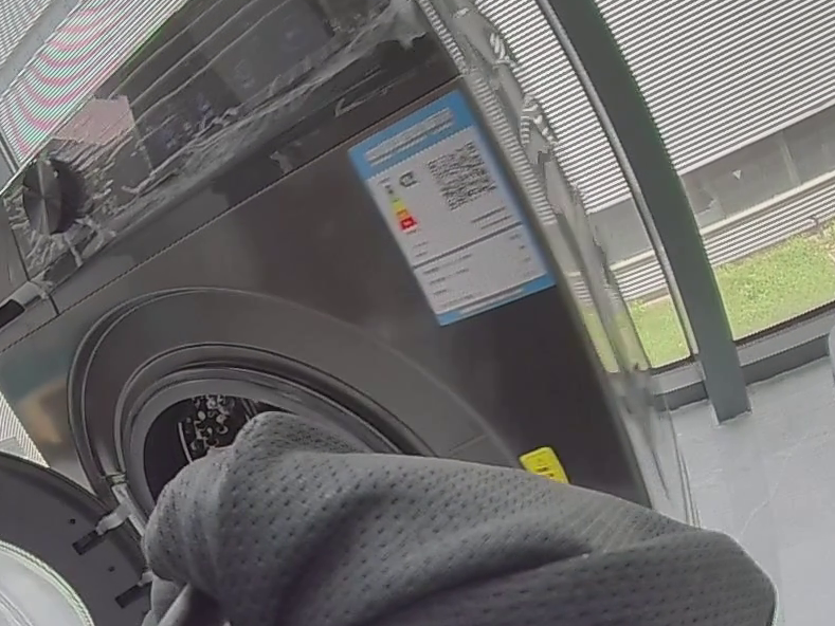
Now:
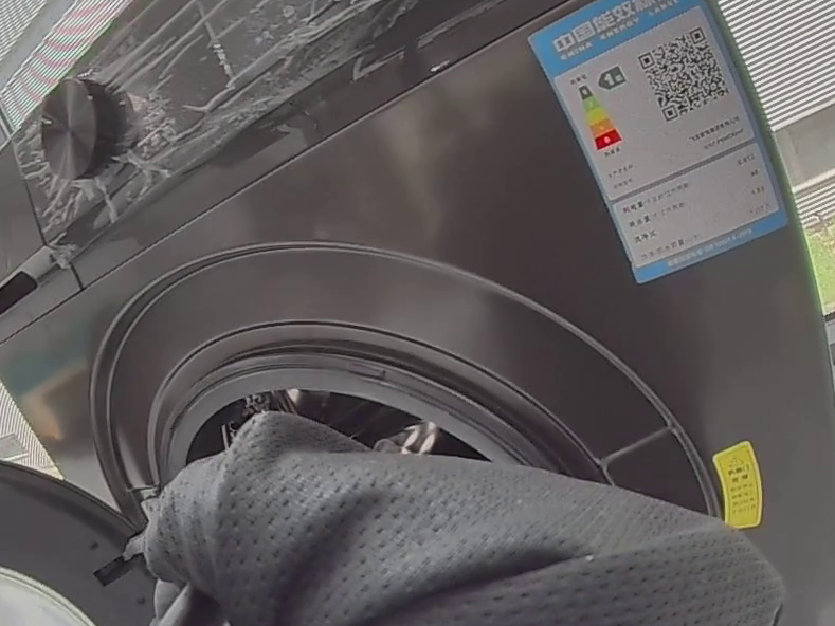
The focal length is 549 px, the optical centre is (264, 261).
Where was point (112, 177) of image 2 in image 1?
[75, 234]
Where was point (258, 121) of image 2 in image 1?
[172, 201]
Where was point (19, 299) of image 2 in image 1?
[10, 321]
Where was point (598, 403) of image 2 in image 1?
[429, 412]
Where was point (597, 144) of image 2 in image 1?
[401, 226]
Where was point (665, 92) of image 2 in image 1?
[448, 189]
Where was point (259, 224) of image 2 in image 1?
[181, 273]
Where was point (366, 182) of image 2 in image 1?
[248, 248]
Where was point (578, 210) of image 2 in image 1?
[392, 273]
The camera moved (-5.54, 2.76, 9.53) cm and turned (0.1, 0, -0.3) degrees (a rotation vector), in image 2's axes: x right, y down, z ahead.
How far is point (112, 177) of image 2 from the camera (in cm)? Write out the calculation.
Match in image 1: (75, 234)
Lens distortion: small
With the camera's turn undone = (75, 234) rotated by (-0.1, 0, 0.3) degrees = (75, 234)
Disparity in y = 234 - 177 = 57 px
Pixels from centre = 234 - 261 = -27 px
Depth = (focal length * move down - pixels from centre * move ahead) / disparity = (549 * 2.76 - (-27) * 9.53) / 57 = (1515.24 - (-257.31)) / 57 = 1772.55 / 57 = 31.1 cm
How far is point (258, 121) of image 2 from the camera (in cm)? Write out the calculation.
Match in image 1: (172, 201)
Lens distortion: small
With the camera's turn undone = (172, 201) rotated by (-0.1, 0, 0.3) degrees = (172, 201)
Disparity in x = 172 - 258 = -86 px
Pixels from centre = 172 - 264 = -92 px
Depth = (focal length * move right - pixels from centre * move ahead) / disparity = (549 * (-5.54) - (-92) * 9.53) / (-86) = (-3041.46 - (-876.76)) / (-86) = -2164.7 / (-86) = 25.2 cm
